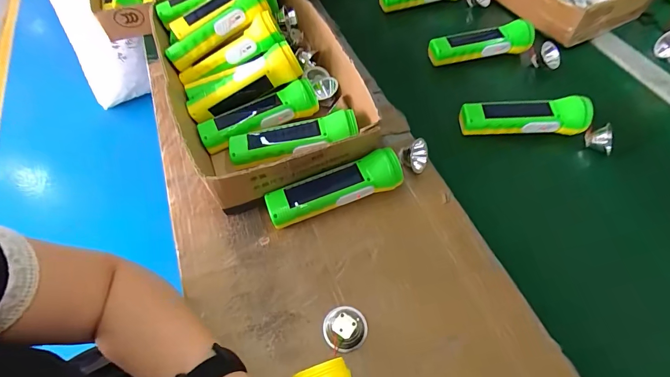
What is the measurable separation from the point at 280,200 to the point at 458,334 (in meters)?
0.24

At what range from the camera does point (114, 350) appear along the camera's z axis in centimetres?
30.9

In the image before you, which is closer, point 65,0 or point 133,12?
point 133,12

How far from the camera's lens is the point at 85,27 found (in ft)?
4.38

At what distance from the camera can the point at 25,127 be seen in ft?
5.49

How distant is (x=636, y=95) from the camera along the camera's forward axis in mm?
732

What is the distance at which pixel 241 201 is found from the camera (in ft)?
1.34

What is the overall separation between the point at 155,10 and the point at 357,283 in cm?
52.5

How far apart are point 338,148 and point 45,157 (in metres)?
1.91

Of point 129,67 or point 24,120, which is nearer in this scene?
point 129,67

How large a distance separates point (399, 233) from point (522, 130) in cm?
23.9

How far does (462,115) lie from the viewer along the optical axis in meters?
0.50

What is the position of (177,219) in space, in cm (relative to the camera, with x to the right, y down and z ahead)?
(-19.5, 3.8, 43.4)

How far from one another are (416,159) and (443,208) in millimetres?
75

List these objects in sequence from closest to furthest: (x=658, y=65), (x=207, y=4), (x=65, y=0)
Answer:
(x=207, y=4) < (x=658, y=65) < (x=65, y=0)

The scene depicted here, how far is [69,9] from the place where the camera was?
1.29m

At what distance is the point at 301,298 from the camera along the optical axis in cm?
37.5

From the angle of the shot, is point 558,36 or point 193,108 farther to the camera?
point 558,36

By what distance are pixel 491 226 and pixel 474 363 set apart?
0.66m

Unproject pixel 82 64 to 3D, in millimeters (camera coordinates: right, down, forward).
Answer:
(-1031, -507, 1429)

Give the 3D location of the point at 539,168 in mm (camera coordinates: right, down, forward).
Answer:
(484, -46, 831)

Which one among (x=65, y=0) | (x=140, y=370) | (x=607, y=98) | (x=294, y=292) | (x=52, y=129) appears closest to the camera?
(x=140, y=370)

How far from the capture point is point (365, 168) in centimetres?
41.7
